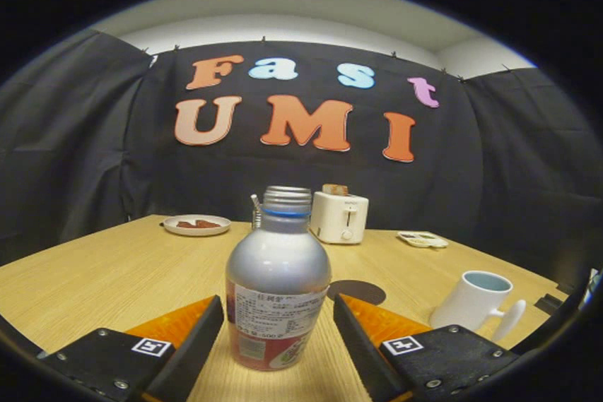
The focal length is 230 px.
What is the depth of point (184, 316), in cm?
11.9
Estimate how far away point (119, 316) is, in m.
0.211
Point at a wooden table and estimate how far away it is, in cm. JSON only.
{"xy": [111, 274], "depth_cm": 30.7}
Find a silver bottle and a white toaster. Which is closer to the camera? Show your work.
Silver bottle: at (278, 280), depth ≈ 13.0 cm
White toaster: at (338, 217), depth ≈ 58.8 cm
Depths: 13.0 < 58.8
Answer: silver bottle
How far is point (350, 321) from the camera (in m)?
0.115
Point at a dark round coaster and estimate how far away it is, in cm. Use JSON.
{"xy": [359, 290], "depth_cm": 33.7}
